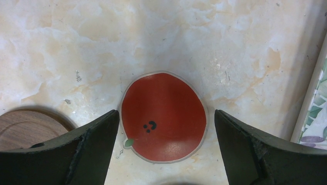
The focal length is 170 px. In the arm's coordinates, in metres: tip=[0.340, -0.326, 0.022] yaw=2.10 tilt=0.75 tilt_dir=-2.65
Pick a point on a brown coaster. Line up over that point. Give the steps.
Brown coaster: at (22, 127)
Where the gripper would land: (166, 113)
Gap right in the image ≈ -0.129 m
Gap up in the image ≈ -0.011 m
Image right, in the arm's axes = (cos(yaw), sin(yaw)) = (cos(2.10), sin(2.10)) = (-0.505, 0.863)
Image up, in the arm's axes = (-sin(yaw), cos(yaw)) = (-0.863, -0.505)
Move = gap right × image right + gap up × image up = -0.129 × (-0.505, 0.863) + (-0.011) × (-0.863, -0.505) = (0.075, -0.106) m
New position = tip + move = (0.340, -0.326) + (0.075, -0.106) = (0.415, -0.432) m
Length of the move = √(0.075² + (-0.106)²) = 0.130 m
Lined up before moving (within 0.02 m)? 0.130 ≥ 0.02, so no
